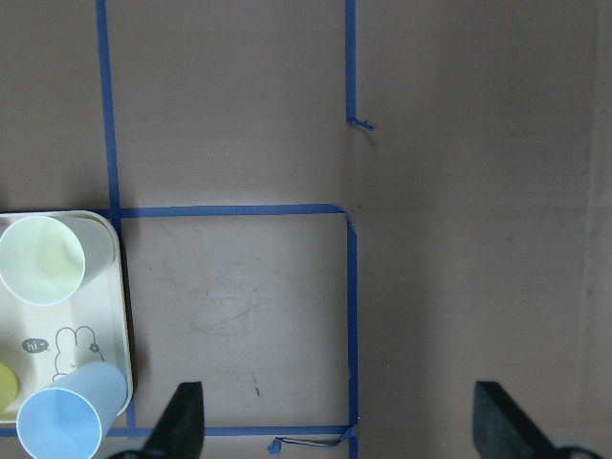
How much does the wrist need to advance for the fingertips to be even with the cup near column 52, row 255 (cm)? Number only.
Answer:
29.7
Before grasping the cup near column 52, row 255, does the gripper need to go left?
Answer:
Yes.
